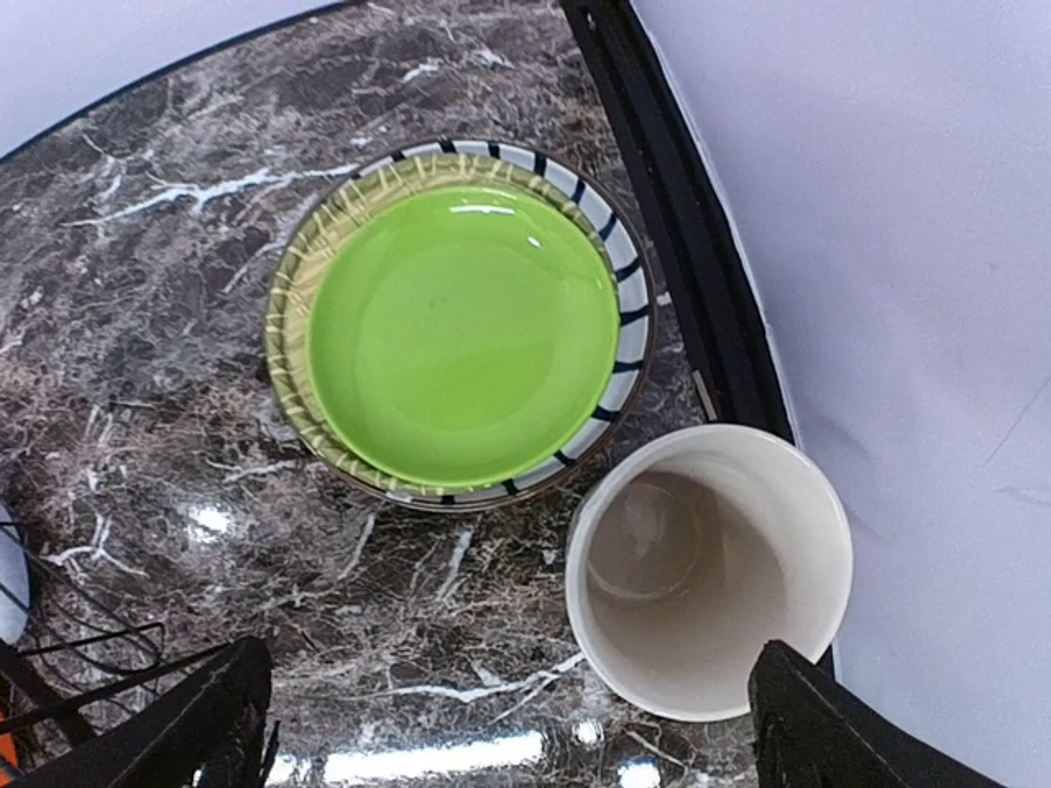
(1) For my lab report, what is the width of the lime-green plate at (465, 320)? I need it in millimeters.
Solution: 149 mm.
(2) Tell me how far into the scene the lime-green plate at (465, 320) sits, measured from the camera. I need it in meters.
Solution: 0.271 m.
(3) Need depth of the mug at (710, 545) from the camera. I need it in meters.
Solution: 0.271 m.
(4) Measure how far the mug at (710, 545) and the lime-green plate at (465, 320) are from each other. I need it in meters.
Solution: 0.169 m.
